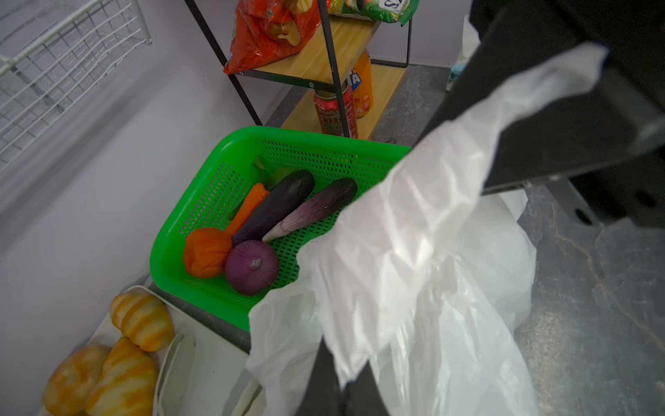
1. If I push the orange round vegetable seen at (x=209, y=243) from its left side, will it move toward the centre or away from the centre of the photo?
Toward the centre
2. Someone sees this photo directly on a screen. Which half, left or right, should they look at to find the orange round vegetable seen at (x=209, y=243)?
Left
